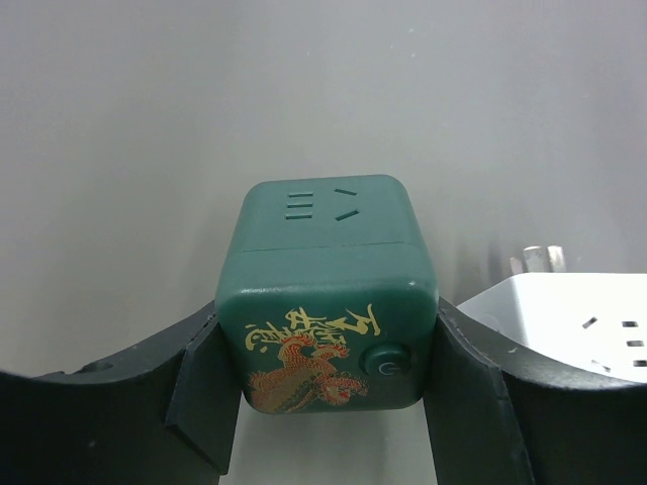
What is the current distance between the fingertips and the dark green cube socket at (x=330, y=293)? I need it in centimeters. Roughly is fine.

5 centimeters

